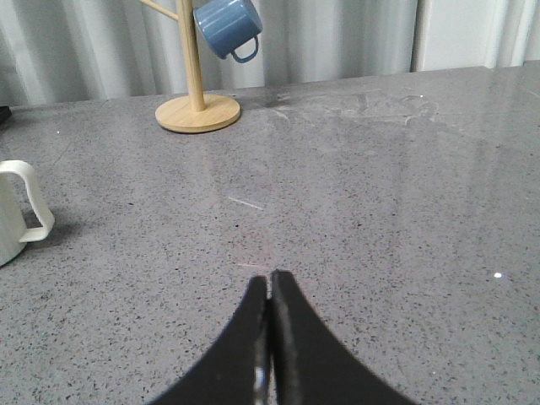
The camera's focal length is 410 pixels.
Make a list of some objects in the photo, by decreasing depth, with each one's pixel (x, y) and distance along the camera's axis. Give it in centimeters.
1. wooden mug holder: [197, 112]; 61.5 cm
2. blue mug: [224, 25]; 52.3 cm

